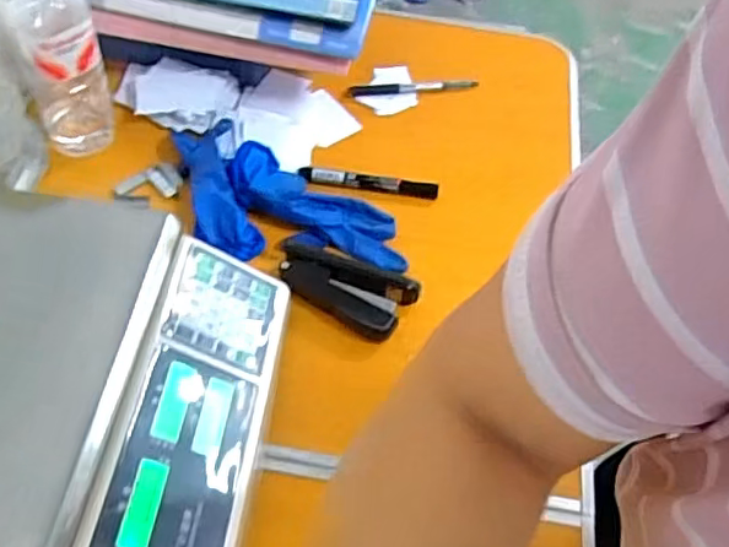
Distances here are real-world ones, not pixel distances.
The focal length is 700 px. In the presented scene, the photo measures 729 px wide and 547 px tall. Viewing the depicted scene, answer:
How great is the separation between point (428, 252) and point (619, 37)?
4.061ft

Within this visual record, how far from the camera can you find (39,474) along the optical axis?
413 mm

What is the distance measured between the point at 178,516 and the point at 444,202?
382 mm

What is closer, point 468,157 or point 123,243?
point 123,243

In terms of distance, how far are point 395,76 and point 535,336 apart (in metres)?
0.605

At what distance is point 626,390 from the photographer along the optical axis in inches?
7.92

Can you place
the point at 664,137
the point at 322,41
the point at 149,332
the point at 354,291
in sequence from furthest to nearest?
the point at 322,41 > the point at 354,291 > the point at 149,332 > the point at 664,137

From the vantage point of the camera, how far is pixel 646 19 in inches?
64.77

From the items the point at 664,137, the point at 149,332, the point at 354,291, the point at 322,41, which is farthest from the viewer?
the point at 322,41

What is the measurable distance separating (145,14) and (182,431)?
0.416 metres

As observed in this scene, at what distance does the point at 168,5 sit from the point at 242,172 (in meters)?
0.178

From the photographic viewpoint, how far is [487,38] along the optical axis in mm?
812

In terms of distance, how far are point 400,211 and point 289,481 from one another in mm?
281

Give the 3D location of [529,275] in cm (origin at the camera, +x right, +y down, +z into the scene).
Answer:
(5.3, 0.1, 22.4)

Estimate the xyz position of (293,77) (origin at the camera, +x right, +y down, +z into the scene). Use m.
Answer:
(-0.076, -0.211, 0.757)

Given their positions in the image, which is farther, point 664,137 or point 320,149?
point 320,149

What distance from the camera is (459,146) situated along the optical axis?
0.732m

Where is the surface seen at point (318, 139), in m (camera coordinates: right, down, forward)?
(-0.048, -0.140, 0.731)

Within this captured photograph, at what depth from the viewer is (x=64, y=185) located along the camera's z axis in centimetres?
67.7

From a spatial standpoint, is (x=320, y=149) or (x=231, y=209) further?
(x=320, y=149)

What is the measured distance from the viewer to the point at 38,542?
1.284 ft

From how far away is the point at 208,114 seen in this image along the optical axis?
71.4 centimetres

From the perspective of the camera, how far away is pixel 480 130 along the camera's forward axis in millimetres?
748
